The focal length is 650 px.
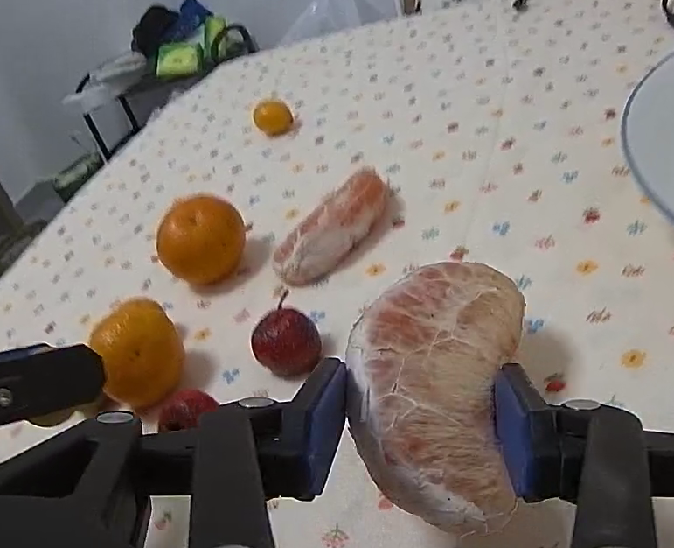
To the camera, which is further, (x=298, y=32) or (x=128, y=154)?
(x=298, y=32)

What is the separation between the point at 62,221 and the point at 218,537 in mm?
438

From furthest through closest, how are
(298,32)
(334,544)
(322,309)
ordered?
(298,32)
(322,309)
(334,544)

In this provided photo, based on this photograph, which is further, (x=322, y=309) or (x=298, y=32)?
(x=298, y=32)

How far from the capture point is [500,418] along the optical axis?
121 mm

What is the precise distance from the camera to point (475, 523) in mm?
117

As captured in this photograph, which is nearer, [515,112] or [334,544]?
[334,544]

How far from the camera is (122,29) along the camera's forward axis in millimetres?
2088

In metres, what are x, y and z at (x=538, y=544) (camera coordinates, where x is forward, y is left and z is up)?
(0.151, -0.049, -0.070)

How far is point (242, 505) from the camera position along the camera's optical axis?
0.073 meters

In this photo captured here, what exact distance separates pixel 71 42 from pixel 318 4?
111.7 cm

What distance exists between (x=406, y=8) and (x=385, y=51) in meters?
1.308

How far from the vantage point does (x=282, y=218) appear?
33.7cm

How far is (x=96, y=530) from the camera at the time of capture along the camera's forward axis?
0.208ft

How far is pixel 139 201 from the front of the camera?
0.429m

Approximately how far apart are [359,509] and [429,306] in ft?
0.244

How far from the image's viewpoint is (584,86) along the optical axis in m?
0.335

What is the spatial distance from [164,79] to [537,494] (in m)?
1.979

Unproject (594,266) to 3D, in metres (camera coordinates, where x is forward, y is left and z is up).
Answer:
(0.226, -0.093, 0.002)

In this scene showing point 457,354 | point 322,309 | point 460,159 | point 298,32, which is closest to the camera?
point 457,354

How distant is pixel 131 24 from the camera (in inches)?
81.13

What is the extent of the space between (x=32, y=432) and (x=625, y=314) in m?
0.253

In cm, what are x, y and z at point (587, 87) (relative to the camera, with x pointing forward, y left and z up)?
(33.4, -13.8, 10.3)
